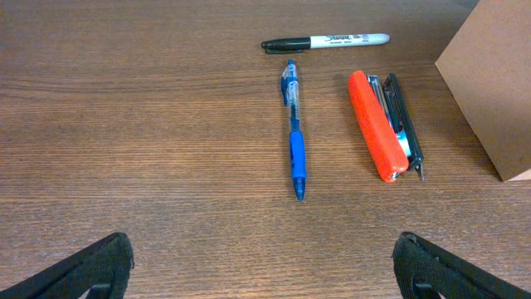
Sideways distance, fingertips to the blue pen near column 288, row 82? (Unit: centimetres) Format: JSON Use signs: + is right.
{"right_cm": 2.1}
Vertical misalignment, gripper frame, to the blue pen near column 288, row 82: how much and which way? (Unit: centimetres) Format: JSON Count down as positive.
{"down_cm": -1.8}
What is the forward (approach-axis) distance from the jaw tips to the blue pen near column 288, row 82? (Unit: centimetres) Format: JSON
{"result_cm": 18.4}
